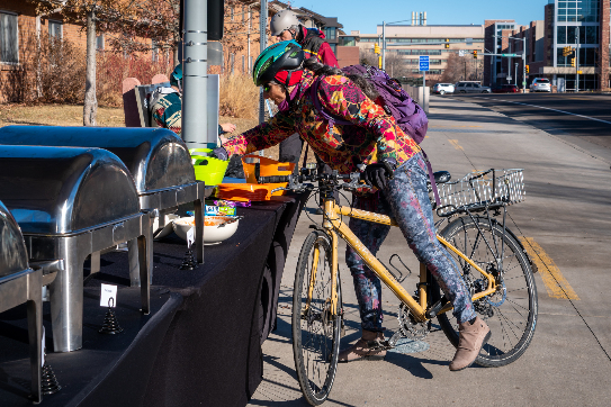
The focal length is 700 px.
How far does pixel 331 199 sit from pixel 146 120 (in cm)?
280

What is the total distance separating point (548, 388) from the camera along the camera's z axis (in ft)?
12.6

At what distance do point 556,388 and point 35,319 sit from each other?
10.6 ft

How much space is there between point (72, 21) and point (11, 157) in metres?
23.1

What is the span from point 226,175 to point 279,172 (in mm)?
360

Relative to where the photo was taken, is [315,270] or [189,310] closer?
[189,310]

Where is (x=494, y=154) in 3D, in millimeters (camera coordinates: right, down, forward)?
(4313, -1116, 15894)

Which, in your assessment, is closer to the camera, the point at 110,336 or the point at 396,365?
the point at 110,336

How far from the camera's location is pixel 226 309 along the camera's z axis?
2693 millimetres

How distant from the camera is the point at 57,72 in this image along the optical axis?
22253 mm

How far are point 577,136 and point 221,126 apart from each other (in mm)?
18265

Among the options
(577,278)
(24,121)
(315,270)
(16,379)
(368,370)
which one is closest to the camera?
(16,379)

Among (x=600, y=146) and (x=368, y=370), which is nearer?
(x=368, y=370)

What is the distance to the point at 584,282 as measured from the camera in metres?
5.99

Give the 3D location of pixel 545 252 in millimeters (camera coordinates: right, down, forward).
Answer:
(2441, 499, 7088)

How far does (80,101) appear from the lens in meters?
22.6

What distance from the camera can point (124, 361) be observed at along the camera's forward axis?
1667 millimetres

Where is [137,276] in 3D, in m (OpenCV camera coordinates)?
(-0.53, 0.23, 2.19)

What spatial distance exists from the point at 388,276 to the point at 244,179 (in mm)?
942

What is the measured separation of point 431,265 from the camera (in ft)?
12.1

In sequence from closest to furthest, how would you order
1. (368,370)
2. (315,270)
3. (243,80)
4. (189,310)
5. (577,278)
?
(189,310) < (315,270) < (368,370) < (577,278) < (243,80)

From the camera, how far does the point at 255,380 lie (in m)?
3.40

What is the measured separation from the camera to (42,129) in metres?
2.64
